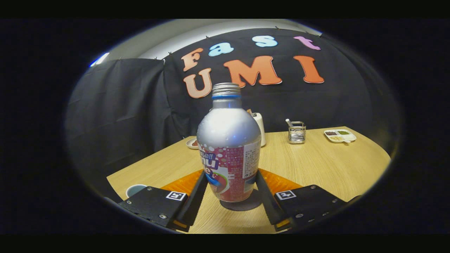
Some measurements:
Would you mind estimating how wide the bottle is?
64 millimeters
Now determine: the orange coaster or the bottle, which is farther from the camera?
the orange coaster
